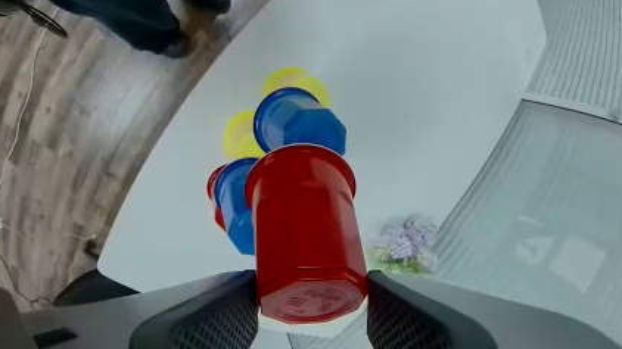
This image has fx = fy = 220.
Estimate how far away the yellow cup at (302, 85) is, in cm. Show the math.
Actual size ~ 7.8 cm
Opposite edges: (268, 78), (326, 90)
Size in pixels = sqrt((326 - 268)**2 + (90 - 78)**2) = 59 px
Depth = focal length * actual size / size in pixels = 220 * 7.8 / 59 = 29.1 cm
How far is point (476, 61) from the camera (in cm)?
39.0
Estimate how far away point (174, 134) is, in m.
0.25
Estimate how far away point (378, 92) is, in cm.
33.2
